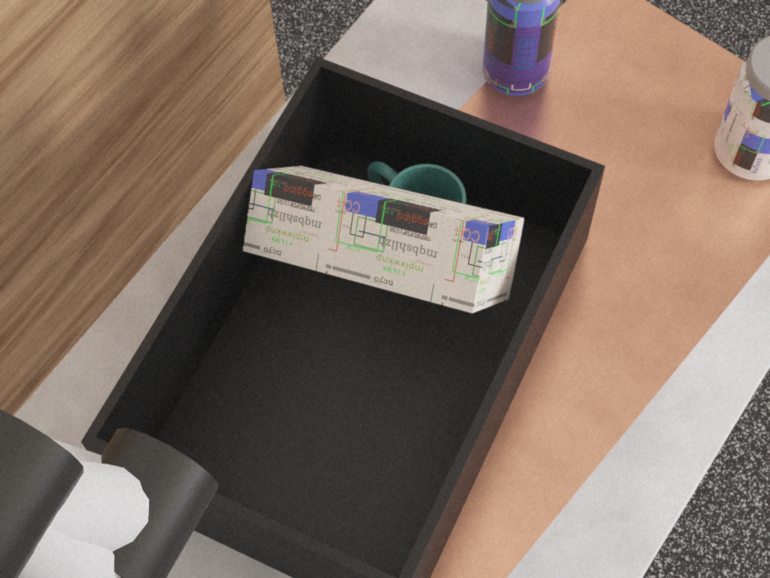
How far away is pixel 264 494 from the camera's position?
1038mm

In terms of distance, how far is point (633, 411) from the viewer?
1066 millimetres

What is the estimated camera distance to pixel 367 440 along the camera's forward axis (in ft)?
3.47

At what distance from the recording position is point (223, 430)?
1064mm

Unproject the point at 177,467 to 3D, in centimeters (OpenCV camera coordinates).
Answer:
(-11.3, 9.7, 70.1)

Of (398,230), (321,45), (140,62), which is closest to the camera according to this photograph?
(398,230)

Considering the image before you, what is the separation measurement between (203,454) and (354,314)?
175 millimetres

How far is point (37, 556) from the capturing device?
624 mm

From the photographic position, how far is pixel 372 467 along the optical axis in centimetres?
104.6

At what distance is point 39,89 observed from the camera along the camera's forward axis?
123.7 centimetres

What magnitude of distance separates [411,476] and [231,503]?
0.18m

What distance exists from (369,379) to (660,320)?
25.5cm

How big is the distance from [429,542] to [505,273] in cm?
22.3

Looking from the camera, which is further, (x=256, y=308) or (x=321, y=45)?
(x=321, y=45)

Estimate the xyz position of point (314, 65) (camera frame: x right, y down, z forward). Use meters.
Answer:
(-0.059, -0.188, 1.085)

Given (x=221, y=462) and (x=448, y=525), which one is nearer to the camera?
(x=448, y=525)

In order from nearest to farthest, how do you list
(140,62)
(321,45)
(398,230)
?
(398,230) < (140,62) < (321,45)

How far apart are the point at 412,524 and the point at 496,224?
0.824 feet

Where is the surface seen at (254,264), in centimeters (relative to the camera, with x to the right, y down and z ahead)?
(-11.4, -2.1, 112.3)

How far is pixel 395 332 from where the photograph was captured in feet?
3.61

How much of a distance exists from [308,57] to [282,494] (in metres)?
1.27

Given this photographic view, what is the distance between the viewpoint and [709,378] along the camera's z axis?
1.08 m
